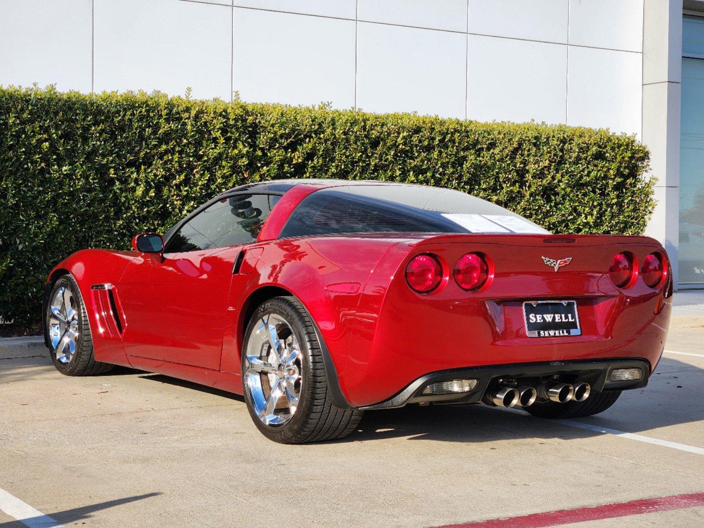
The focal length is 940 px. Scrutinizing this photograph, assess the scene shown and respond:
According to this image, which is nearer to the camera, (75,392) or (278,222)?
(278,222)

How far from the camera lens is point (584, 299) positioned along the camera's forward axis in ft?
15.7

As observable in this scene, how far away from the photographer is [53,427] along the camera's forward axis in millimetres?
5320

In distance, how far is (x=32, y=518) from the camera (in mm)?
3609

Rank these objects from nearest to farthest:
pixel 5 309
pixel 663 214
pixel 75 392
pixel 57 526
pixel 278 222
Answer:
pixel 57 526 < pixel 278 222 < pixel 75 392 < pixel 5 309 < pixel 663 214

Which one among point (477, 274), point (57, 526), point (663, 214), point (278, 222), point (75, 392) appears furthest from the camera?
point (663, 214)

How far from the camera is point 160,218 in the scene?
395 inches

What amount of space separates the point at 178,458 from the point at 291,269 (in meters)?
1.10

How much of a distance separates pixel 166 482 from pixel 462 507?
4.35 feet

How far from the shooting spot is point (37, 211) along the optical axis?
30.4 ft

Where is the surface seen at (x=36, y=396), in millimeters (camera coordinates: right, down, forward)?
(-2127, 894, 6320)

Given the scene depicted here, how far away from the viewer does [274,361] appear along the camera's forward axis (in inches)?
196

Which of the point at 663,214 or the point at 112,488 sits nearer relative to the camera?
the point at 112,488

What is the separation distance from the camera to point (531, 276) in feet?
15.0

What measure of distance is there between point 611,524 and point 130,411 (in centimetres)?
324

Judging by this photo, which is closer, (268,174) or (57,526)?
(57,526)

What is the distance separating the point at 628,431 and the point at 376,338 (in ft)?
6.35

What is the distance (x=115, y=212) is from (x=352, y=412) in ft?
18.9

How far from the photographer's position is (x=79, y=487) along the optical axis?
4074 mm

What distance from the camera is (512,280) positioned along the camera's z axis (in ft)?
14.8

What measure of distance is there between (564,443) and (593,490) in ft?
3.17

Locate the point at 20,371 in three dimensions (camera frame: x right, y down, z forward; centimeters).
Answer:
(-265, 86, 751)

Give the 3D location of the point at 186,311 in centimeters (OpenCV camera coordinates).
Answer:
(-101, 29, 570)
